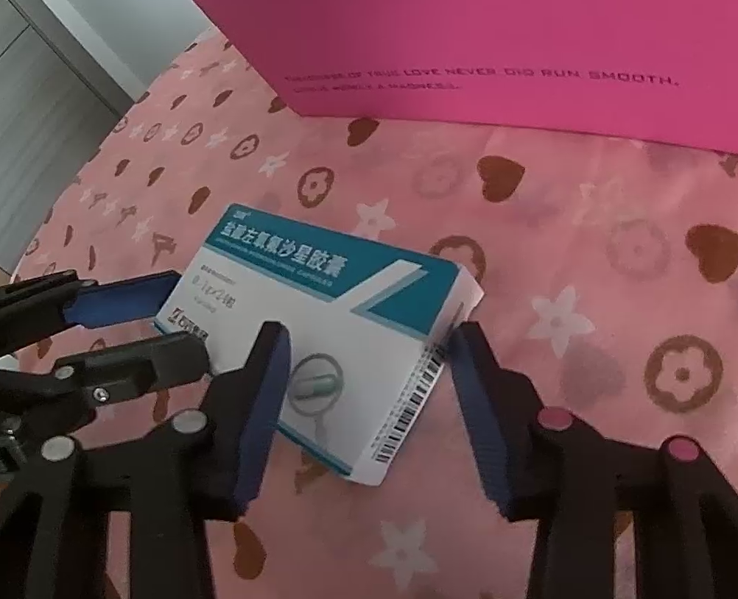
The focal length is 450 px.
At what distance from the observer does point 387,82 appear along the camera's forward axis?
0.552 feet

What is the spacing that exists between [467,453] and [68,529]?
3.73 inches

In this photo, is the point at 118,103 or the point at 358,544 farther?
the point at 118,103

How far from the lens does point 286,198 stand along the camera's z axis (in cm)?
20.0

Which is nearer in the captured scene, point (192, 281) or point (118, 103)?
point (192, 281)

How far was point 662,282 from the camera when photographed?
0.349ft

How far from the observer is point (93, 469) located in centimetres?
7.0

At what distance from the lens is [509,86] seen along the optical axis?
0.137 m

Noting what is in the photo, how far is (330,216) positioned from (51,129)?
53.56 inches

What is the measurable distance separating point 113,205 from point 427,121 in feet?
0.831

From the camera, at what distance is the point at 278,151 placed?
0.737 ft

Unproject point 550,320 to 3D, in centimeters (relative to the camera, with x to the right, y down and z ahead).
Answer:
(5.0, 0.7, 12.0)

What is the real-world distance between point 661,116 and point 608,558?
4.93 inches

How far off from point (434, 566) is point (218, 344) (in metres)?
0.101

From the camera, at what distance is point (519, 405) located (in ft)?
0.283

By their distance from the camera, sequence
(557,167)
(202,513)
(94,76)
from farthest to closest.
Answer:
1. (94,76)
2. (557,167)
3. (202,513)

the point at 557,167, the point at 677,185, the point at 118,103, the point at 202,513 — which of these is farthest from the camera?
the point at 118,103

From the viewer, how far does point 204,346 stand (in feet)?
0.481

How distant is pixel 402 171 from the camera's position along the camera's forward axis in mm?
174

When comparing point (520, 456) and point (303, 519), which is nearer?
point (520, 456)

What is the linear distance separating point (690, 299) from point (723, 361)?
2.0cm

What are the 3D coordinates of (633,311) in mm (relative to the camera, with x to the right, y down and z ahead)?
(71, 6, 108)

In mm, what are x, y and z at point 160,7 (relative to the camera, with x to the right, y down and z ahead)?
(-455, -605, 747)
